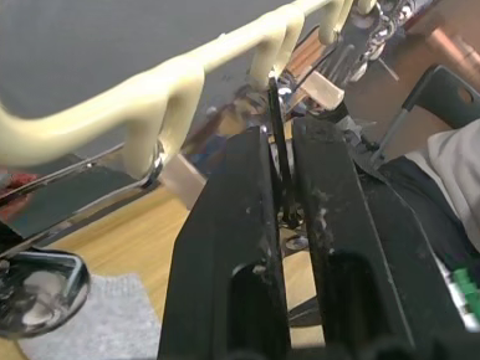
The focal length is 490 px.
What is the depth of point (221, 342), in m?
0.06
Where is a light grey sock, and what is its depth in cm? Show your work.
Position in the image: (115, 328)
Edges: (23, 350), (152, 308)
Apparent size = sqrt((152 - 23)^2 + (350 - 308)^2) = 136 px
Physical size: about 9.2 cm
Depth = focal length * physical size / apparent size = 490 * 9.2 / 136 = 33.1 cm
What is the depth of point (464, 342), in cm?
4.7
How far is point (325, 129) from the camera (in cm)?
8.9
